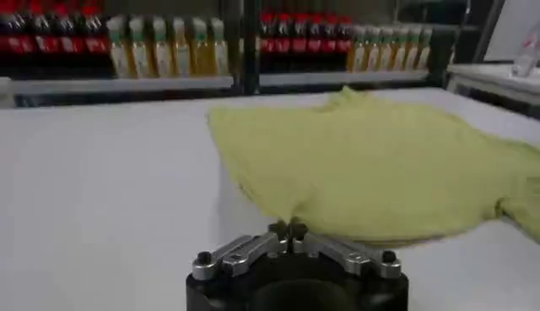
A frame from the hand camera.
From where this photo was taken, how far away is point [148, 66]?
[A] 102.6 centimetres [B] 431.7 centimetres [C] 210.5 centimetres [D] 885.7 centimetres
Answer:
A
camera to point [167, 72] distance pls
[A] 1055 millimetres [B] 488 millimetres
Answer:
A
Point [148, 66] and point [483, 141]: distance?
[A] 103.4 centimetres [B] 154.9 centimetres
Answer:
A
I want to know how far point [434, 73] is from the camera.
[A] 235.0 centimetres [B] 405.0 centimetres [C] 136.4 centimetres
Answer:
C
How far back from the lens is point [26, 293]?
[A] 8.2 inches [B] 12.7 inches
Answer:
A
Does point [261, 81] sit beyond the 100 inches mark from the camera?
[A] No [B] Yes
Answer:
A
